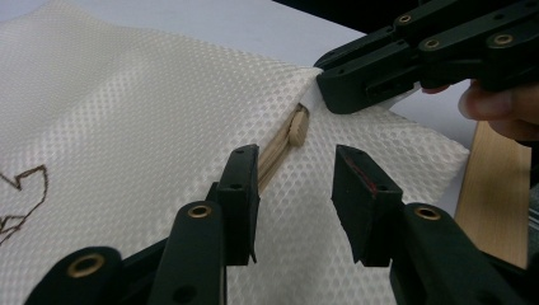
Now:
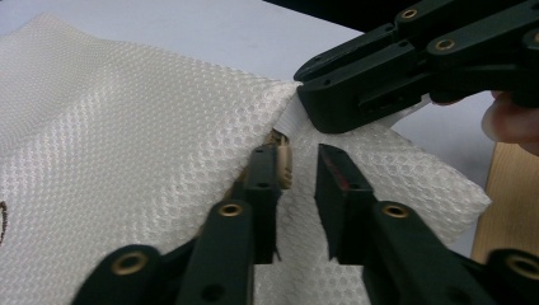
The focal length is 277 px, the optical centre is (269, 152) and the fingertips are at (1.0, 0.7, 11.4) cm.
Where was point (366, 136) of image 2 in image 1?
[371, 116]
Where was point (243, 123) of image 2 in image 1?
[271, 103]
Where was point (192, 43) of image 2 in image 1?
[204, 34]
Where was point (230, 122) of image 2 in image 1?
[259, 102]
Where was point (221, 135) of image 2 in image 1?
[253, 112]
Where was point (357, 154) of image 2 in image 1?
[367, 134]
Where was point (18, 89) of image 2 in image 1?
[38, 69]
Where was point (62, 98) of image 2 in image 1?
[88, 79]
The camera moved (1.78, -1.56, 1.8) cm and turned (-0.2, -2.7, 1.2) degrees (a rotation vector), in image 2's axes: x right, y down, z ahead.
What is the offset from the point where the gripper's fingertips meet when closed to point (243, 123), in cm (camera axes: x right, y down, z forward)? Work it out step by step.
Match in image 1: (271, 103)
Lens distortion: small
Without the rotation = (271, 103) rotated by (0.2, 2.7, -1.2) degrees = (283, 102)
Parallax in x = 283 - 243 = 40 px
Pixels from centre = 283 - 269 = 14 px
Depth = (focal length * move right - pixels from centre * move ahead) / parallax = (277 * 1.78 - 14 * 1.8) / 40 = (493.06 - 25.2) / 40 = 467.86 / 40 = 11.7 cm
Right of the camera = (x - centre x) * depth / focal length = (243 - 269) * 11.7 / 277 = -1.1 cm
Down from the camera = (y - centre y) * depth / focal length = (123 - 152) * 11.7 / 277 = -1.2 cm
From the fingertips = (right, down, depth) - fingertips = (-1.1, -1.2, 11.7) - (1.0, 0.7, 11.4) = (-2.1, -1.9, 0.3) cm
Between the fingers? maybe
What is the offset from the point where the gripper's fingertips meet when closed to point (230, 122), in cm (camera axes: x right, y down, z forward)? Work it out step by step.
Match in image 1: (259, 102)
Lens distortion: small
Without the rotation = (259, 102) rotated by (0.2, 2.7, -1.2) degrees = (271, 101)
Parallax in x = 271 - 230 = 41 px
Pixels from centre = 271 - 269 = 2 px
Depth = (focal length * move right - pixels from centre * move ahead) / parallax = (277 * 1.78 - 2 * 1.8) / 41 = (493.06 - 3.6) / 41 = 489.46 / 41 = 11.9 cm
Right of the camera = (x - centre x) * depth / focal length = (230 - 269) * 11.9 / 277 = -1.7 cm
Down from the camera = (y - centre y) * depth / focal length = (122 - 152) * 11.9 / 277 = -1.3 cm
From the fingertips = (right, down, depth) - fingertips = (-1.7, -1.3, 11.9) - (1.0, 0.7, 11.4) = (-2.7, -2.0, 0.5) cm
Between the fingers? maybe
